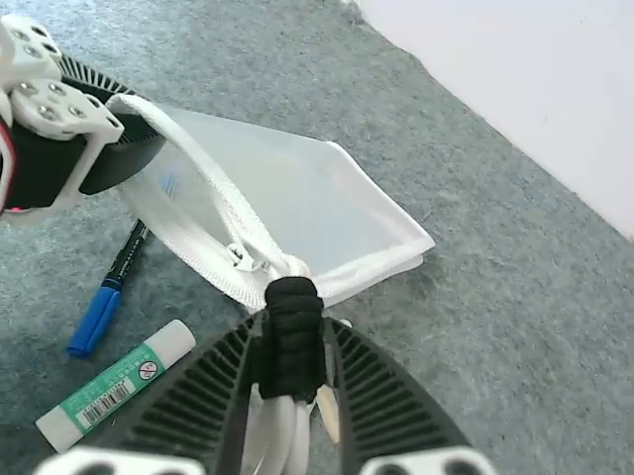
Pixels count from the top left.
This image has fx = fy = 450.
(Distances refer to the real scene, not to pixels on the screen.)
Input: Next, the distance between pixel (422, 57) and pixel (409, 411).
Output: 20.4 inches
Input: Work out which of pixel (385, 368) and pixel (547, 109) is closer to the camera.
Output: Pixel (385, 368)
Input: What's the distance from my viewpoint to pixel (210, 330)?
Output: 11.0 inches
Input: Pixel (388, 421) — depth?
Output: 3.4 inches
Input: Estimate how far from the lens pixel (409, 411) is.
Output: 3.5 inches
Input: Based on this photo, what's the distance between pixel (210, 330) and pixel (508, 178)?
Output: 13.6 inches
Input: How far does the camera sit from pixel (508, 178)?
Output: 18.4 inches
Input: Depth to pixel (422, 57), please.
Output: 21.0 inches
